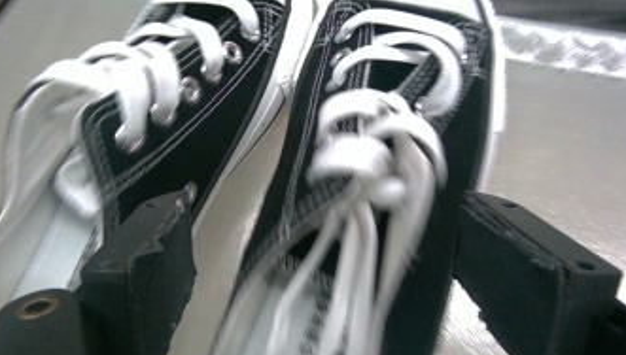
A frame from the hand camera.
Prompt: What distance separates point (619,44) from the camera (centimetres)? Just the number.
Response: 22.4

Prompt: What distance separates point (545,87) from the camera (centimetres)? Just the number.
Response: 21.8

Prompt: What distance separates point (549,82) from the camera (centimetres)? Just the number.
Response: 21.9

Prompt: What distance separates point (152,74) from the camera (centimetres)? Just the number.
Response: 15.1

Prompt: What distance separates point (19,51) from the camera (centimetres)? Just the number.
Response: 26.3

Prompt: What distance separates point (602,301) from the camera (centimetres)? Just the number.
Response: 6.7

